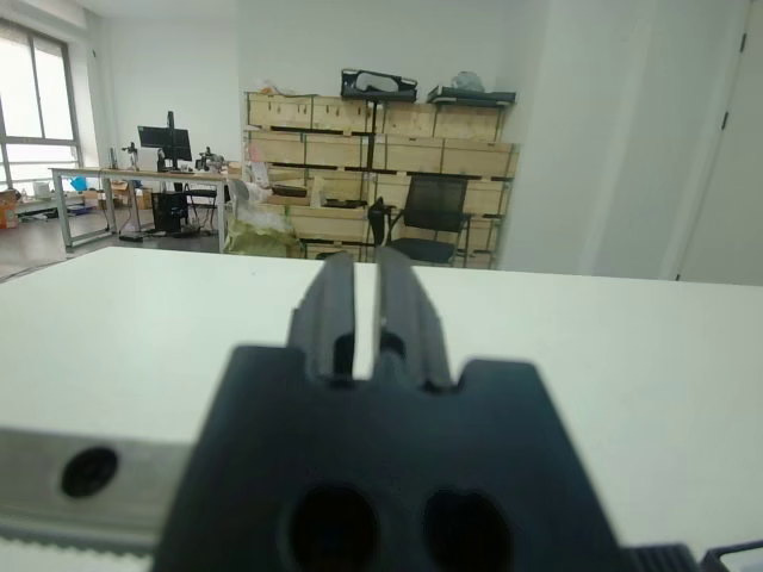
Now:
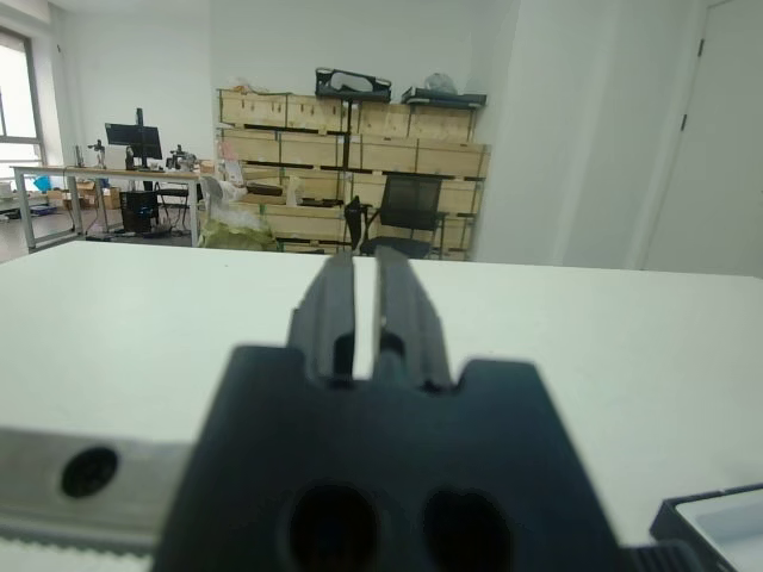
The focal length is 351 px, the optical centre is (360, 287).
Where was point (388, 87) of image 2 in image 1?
[413, 87]
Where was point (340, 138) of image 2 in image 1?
[364, 139]
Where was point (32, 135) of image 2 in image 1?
[69, 137]
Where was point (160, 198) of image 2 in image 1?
[189, 198]
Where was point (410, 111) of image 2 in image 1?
[436, 110]
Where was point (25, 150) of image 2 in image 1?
[63, 152]
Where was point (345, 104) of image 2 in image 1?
[370, 104]
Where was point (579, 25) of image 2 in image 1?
[614, 20]
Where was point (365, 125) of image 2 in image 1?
[390, 126]
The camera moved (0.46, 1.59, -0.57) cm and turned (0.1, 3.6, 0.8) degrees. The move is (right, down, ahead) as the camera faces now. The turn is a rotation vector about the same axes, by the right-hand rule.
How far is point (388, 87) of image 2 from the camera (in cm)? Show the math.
Same point in image 1: (413, 87)
Lens distortion: small
Without the rotation = (413, 87) rotated by (-0.1, -3.6, -0.8) degrees = (388, 89)
Parallax in y = 89 - 87 = 2 px, too small to triangulate
Depth ≈ 255.6 cm
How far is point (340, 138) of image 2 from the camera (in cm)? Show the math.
Same point in image 1: (364, 139)
Lens distortion: small
Without the rotation = (364, 139) rotated by (-0.1, -3.6, -0.8) degrees = (340, 140)
Parallax in y = 140 - 138 = 2 px, too small to triangulate
Depth ≈ 268.7 cm
